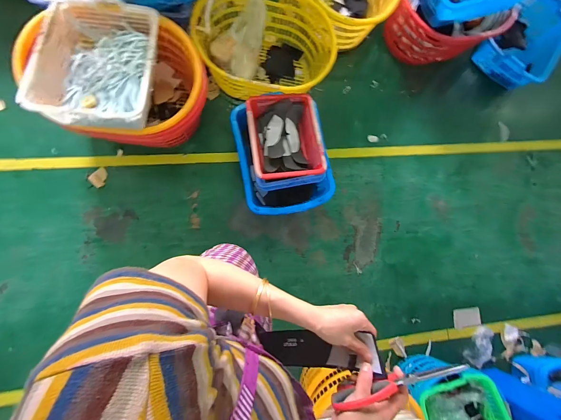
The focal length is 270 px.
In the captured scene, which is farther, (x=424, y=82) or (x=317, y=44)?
(x=424, y=82)

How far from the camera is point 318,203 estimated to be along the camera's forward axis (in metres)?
1.189

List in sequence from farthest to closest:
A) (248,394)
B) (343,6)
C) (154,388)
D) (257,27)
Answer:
(343,6) > (257,27) > (248,394) > (154,388)

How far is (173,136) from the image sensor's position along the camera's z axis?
46.37 inches

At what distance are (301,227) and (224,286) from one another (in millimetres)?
1029

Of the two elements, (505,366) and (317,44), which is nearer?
(317,44)

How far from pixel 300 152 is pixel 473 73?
120.8 centimetres

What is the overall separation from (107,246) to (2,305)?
0.532 meters

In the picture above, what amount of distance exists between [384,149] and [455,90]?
2.046ft

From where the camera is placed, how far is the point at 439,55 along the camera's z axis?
4.712 feet

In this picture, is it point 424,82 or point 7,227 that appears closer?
point 7,227

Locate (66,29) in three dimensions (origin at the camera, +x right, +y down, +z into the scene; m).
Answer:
(-0.783, -0.661, 0.985)

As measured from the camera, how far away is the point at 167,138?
116.7cm

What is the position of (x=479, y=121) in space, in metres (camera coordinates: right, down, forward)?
(1.162, -0.515, 1.573)

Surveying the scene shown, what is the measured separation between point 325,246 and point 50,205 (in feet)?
4.611

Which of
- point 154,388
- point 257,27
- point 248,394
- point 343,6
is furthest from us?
point 343,6

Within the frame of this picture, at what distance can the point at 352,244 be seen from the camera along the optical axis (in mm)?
1458

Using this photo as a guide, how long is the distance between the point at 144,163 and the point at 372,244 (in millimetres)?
1255

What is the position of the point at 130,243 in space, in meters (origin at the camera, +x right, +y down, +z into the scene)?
(-0.713, 0.160, 1.285)

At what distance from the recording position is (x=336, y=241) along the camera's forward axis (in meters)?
1.448

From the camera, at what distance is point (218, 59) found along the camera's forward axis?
135.3 centimetres

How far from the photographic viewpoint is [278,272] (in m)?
1.406

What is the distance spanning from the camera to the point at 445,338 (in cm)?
147.4
